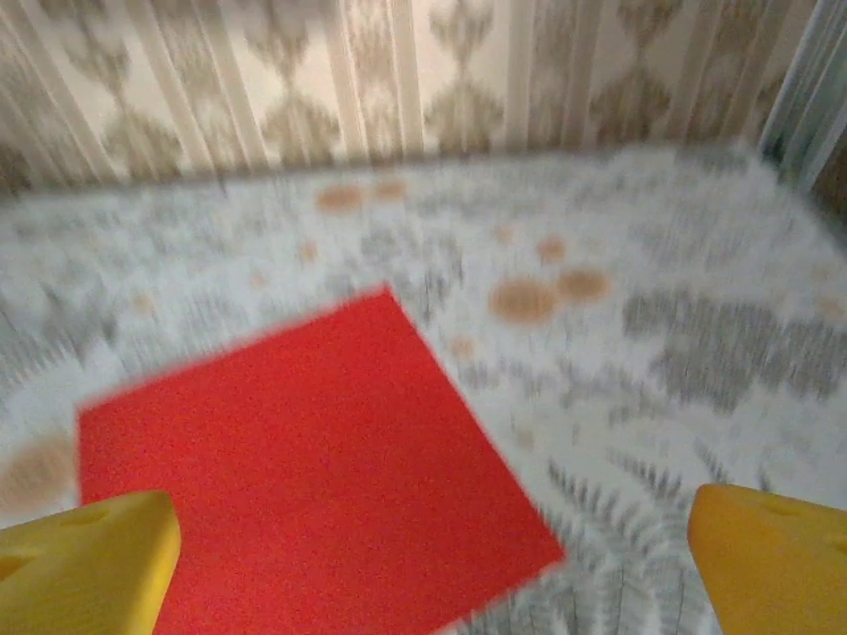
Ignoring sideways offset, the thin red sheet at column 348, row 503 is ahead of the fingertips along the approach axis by 11 cm.
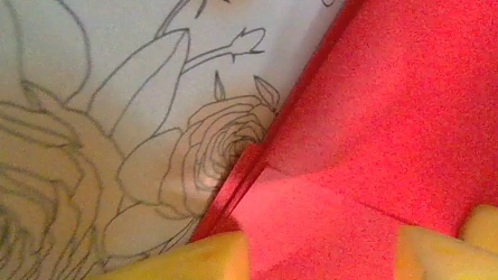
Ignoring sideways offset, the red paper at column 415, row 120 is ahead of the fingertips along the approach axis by 3 cm.
